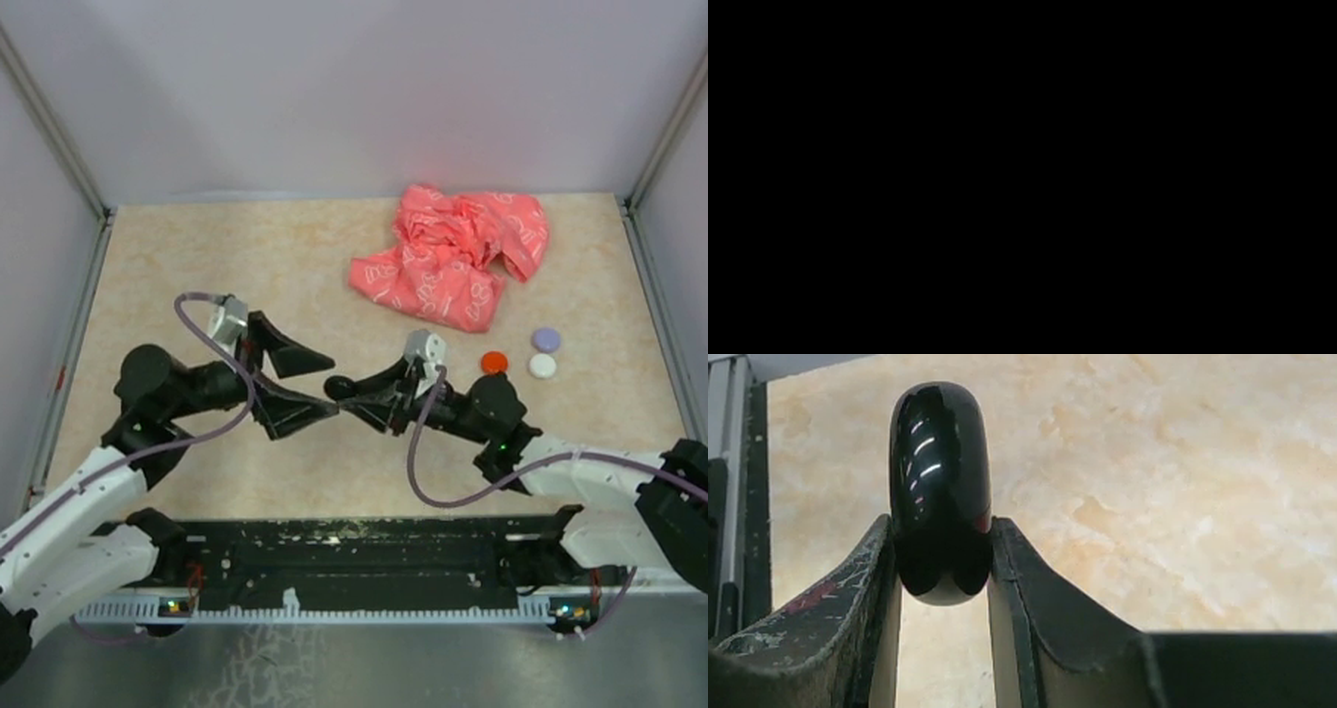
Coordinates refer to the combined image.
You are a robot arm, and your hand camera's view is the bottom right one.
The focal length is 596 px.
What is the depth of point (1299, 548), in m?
0.40
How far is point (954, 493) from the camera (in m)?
0.12
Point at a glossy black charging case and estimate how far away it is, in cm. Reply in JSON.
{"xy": [939, 465], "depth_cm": 11.6}
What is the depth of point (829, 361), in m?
0.75
